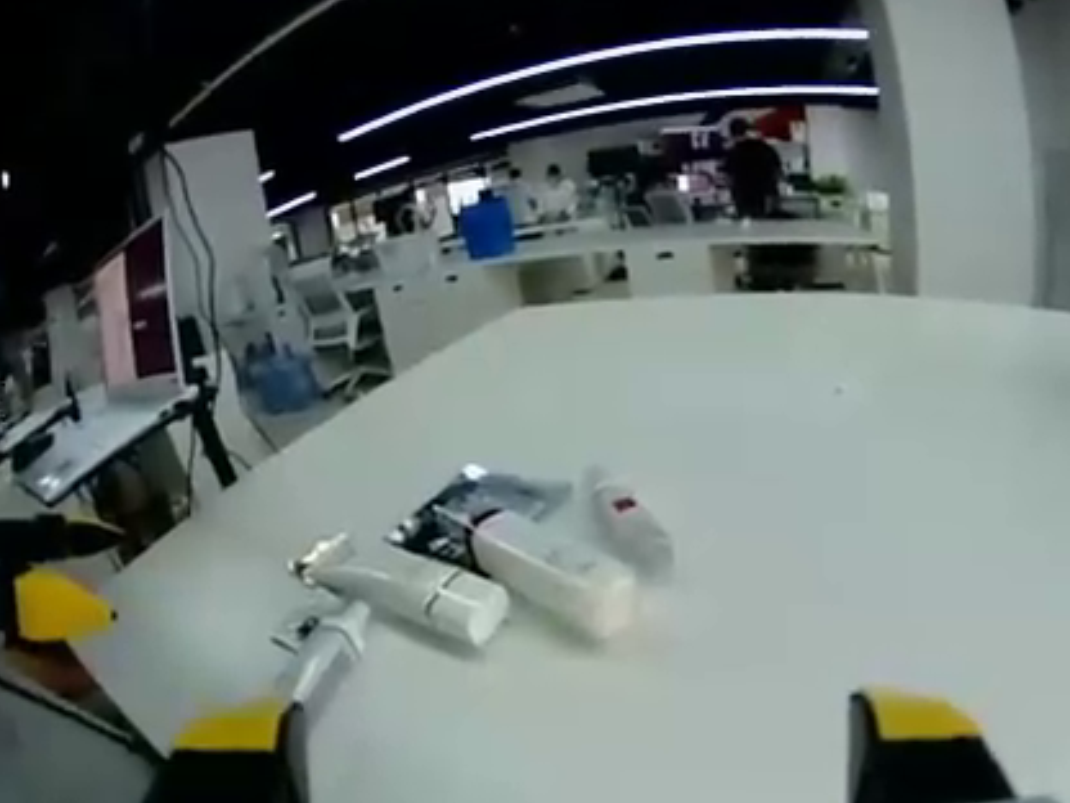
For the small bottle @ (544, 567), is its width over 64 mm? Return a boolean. False
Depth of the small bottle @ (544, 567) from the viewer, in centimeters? About 31.7 cm
